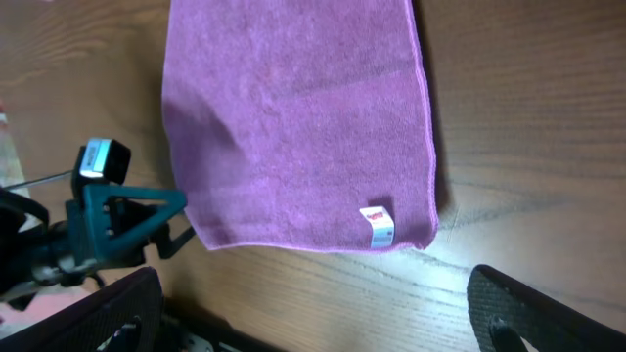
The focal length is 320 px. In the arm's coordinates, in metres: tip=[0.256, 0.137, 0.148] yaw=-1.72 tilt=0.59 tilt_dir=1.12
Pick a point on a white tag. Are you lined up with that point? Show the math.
White tag: at (377, 215)
Where the gripper would land: (429, 176)
Offset right in the picture ≈ -0.038 m
Offset up in the picture ≈ -0.038 m
Picture right, in the arm's axes = (cos(yaw), sin(yaw)) = (cos(-1.72), sin(-1.72)) = (-0.149, -0.989)
Picture up, in the arm's axes = (-sin(yaw), cos(yaw)) = (0.989, -0.149)
Move = offset right * picture right + offset up * picture up = -0.038 * (-0.149, -0.989) + (-0.038) * (0.989, -0.149) = (-0.032, 0.043) m
Goal = tip + move = (0.256, 0.137) + (-0.032, 0.043) = (0.224, 0.180) m
Length of the move = sqrt((-0.032)^2 + 0.043^2) = 0.054 m
Lined up (within 0.02 m)? 0.054 >= 0.02, so no
